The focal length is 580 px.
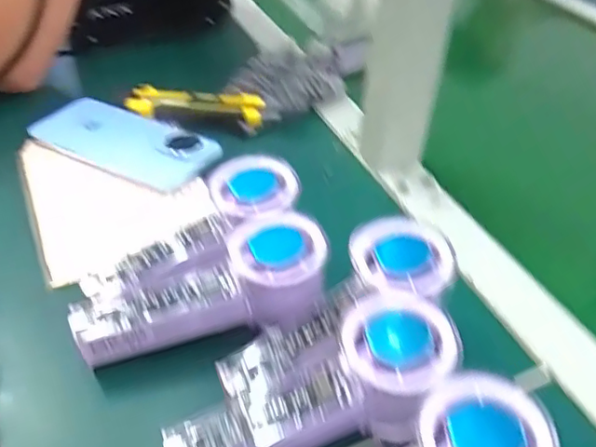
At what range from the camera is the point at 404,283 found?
0.316 m

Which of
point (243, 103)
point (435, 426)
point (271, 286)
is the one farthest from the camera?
point (243, 103)

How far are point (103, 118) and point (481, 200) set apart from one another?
421mm

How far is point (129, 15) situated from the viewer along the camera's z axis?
25.37 inches

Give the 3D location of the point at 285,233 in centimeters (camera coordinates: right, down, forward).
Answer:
(-0.7, 0.6, 34.3)

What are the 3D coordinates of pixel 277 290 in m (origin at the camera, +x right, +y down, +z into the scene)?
(-0.011, 0.037, 0.321)

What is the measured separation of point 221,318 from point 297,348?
5.3cm

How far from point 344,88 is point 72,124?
0.856ft

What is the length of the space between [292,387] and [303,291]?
0.055 m

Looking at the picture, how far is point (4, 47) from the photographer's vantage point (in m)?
0.520

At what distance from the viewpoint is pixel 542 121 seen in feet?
2.182

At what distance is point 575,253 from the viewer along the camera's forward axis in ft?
2.364

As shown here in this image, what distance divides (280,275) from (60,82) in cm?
44.6

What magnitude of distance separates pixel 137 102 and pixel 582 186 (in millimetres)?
517

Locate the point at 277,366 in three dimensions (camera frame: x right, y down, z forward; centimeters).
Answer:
(-1.1, 7.4, 30.1)

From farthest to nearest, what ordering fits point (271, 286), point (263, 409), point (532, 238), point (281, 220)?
point (532, 238)
point (281, 220)
point (271, 286)
point (263, 409)

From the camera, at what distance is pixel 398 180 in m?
0.482

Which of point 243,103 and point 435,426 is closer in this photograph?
point 435,426

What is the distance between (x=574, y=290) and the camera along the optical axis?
2.390ft

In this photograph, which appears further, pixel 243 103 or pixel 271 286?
pixel 243 103

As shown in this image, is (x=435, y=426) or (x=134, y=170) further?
(x=134, y=170)

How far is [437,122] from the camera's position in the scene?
2.057ft

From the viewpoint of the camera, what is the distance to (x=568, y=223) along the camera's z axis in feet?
2.312
